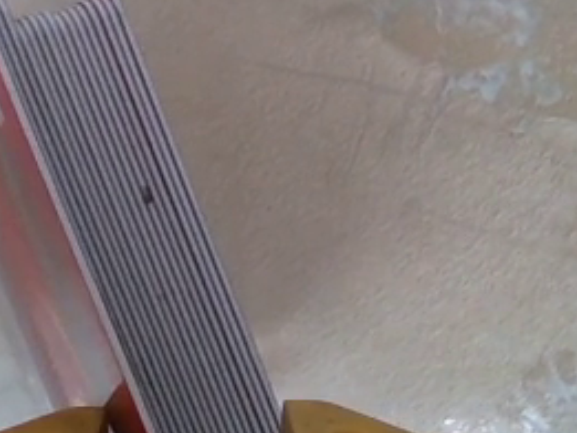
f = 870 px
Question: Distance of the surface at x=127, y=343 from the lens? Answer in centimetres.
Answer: 9.7 cm

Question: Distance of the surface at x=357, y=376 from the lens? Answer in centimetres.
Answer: 18.8 cm

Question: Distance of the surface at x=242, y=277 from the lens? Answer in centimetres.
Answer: 18.4 cm

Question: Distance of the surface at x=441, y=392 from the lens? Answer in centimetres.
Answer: 18.8 cm

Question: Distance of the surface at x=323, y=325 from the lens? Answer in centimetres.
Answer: 18.6 cm

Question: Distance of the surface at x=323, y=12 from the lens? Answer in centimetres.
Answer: 16.8 cm

